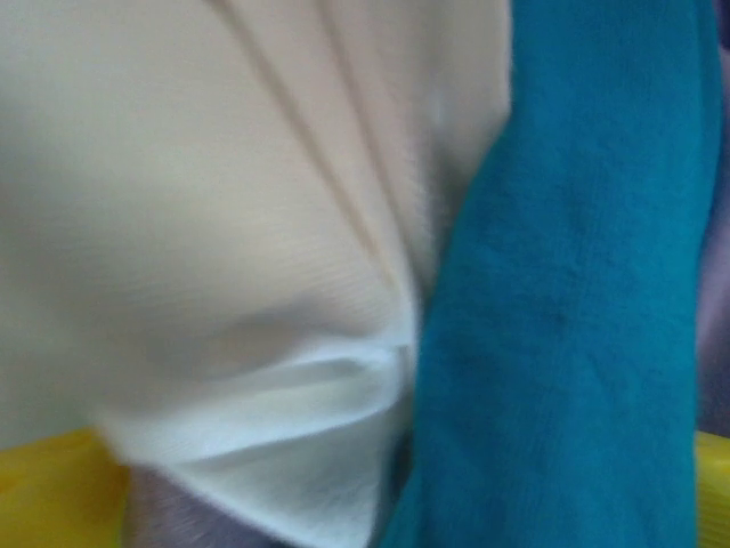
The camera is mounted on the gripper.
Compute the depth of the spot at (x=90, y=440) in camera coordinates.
81 millimetres
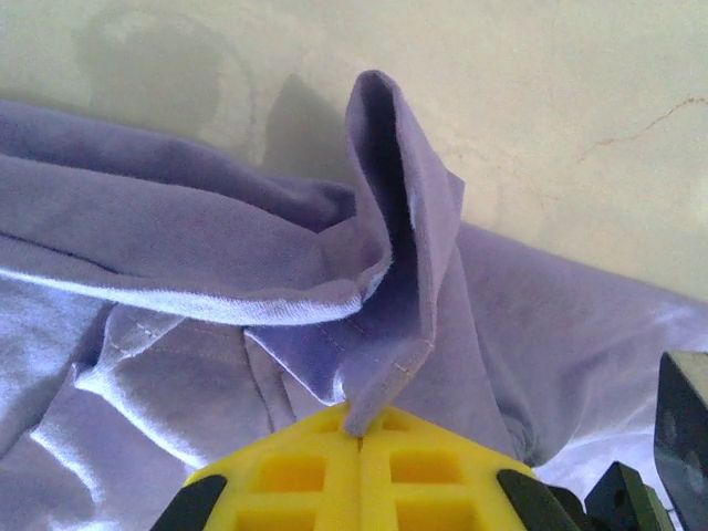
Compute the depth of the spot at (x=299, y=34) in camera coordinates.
123 millimetres
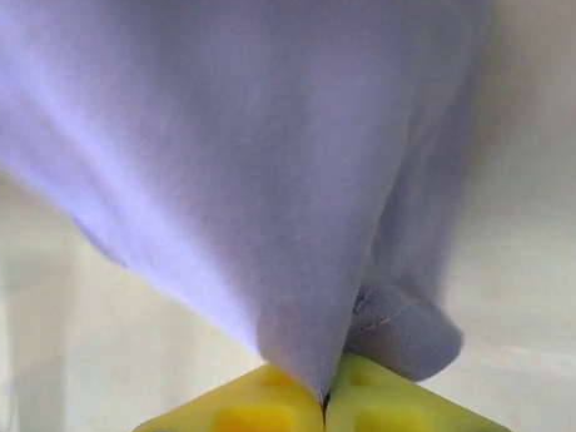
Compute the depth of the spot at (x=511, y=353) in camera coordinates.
200 millimetres
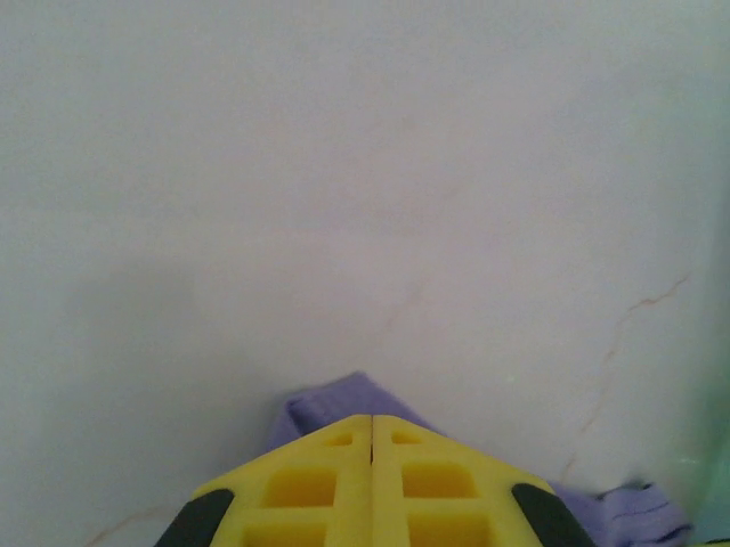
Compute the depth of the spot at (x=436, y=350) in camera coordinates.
179 millimetres
